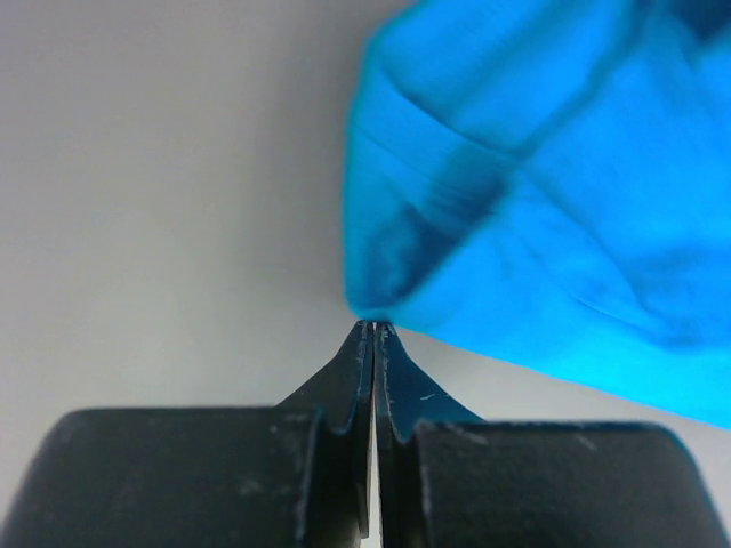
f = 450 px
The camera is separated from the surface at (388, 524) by 2.7 inches.
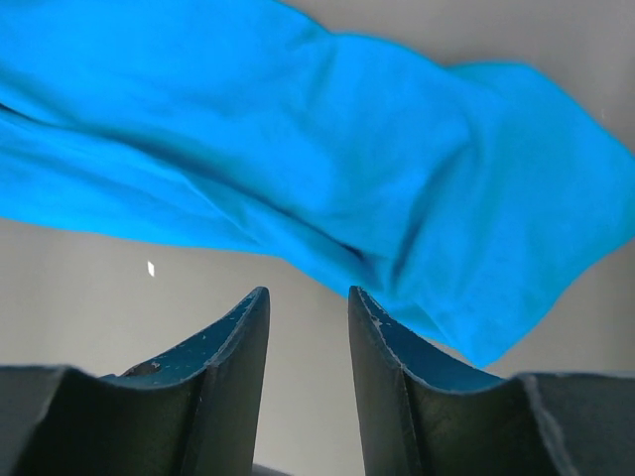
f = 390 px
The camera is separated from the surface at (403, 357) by 3.3 inches.
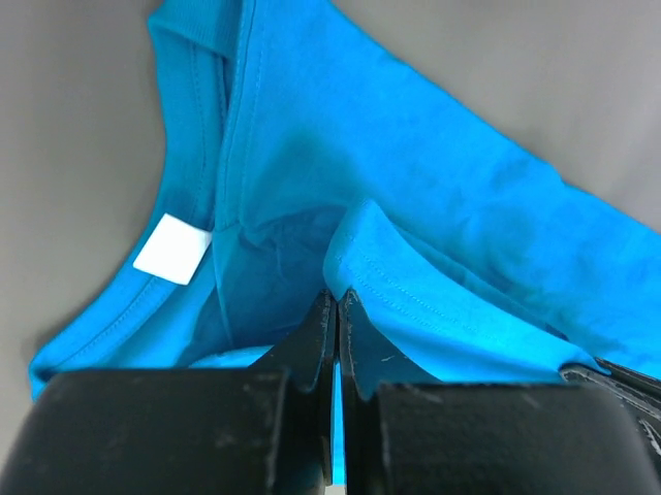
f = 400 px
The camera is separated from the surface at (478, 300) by 6.8 inches.
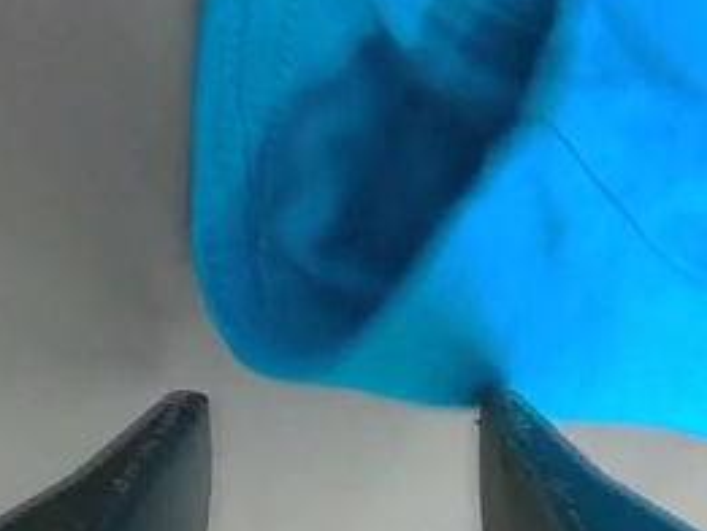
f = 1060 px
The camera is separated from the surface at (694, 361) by 6.4 inches.
